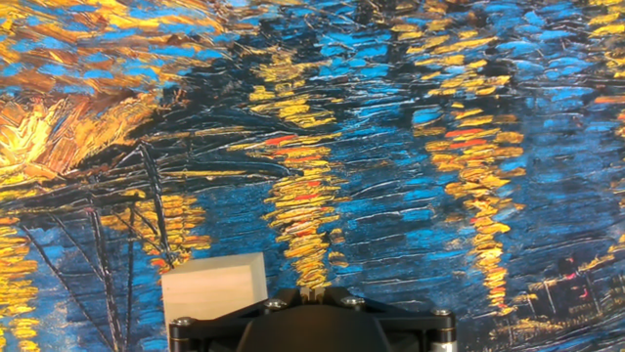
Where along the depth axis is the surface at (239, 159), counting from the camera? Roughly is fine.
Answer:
358 millimeters
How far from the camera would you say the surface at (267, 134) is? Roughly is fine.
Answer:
356 millimeters
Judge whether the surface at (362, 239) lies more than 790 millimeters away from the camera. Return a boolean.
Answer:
false
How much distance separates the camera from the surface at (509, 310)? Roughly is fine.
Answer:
349 millimeters
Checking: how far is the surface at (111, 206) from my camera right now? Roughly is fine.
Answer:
358 millimeters
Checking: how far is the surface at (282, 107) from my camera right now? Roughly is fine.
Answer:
357 millimeters
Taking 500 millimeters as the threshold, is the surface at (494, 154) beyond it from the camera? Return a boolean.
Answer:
false
